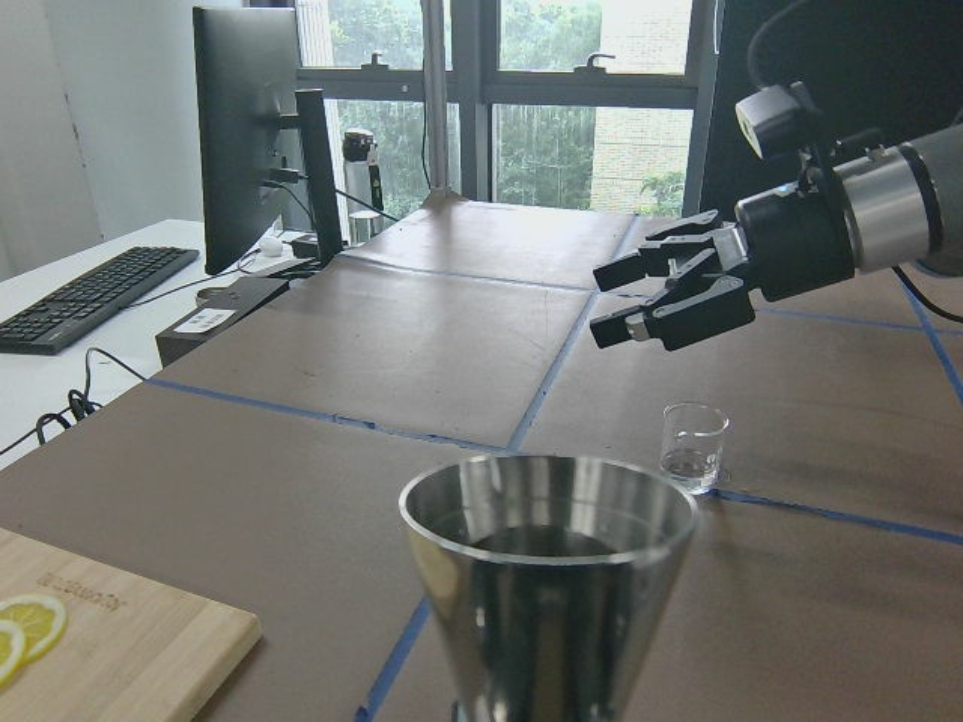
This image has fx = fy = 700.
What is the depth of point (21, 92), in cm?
198.8
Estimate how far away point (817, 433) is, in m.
0.64
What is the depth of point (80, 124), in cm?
202.4
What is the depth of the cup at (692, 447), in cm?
54.8
